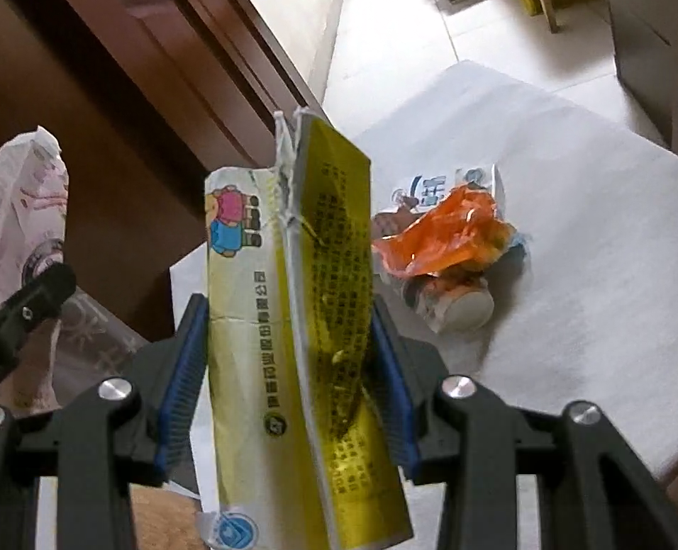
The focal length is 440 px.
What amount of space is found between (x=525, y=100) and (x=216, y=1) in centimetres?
86.5

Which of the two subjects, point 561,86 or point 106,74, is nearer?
point 106,74

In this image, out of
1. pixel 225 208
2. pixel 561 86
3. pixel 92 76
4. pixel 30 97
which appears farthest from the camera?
pixel 561 86

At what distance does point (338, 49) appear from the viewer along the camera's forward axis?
2012 mm

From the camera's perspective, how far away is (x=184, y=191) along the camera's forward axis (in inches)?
27.36

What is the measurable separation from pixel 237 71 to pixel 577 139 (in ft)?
2.582

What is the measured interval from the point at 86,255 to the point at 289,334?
0.490m

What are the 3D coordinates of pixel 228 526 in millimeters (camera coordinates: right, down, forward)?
(-23, 61, 89)

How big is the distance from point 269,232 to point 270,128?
3.190 feet

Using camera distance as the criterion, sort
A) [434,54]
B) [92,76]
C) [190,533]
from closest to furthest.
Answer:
[190,533], [92,76], [434,54]

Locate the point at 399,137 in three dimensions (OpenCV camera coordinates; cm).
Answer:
(8.2, -17.8, 54.9)

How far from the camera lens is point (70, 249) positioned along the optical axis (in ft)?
1.532

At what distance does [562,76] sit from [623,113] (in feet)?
0.898

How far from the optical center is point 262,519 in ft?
0.297

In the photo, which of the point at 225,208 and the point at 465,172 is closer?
the point at 225,208

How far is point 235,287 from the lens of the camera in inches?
4.48

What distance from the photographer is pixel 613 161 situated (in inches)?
14.18

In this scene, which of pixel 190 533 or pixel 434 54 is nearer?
pixel 190 533

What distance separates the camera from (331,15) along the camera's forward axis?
7.162 ft

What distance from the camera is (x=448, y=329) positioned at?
0.326 metres

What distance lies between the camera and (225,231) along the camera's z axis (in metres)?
0.119

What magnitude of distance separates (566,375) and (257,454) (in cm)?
26.7

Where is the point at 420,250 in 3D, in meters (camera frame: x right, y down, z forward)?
(0.064, -0.018, 0.335)
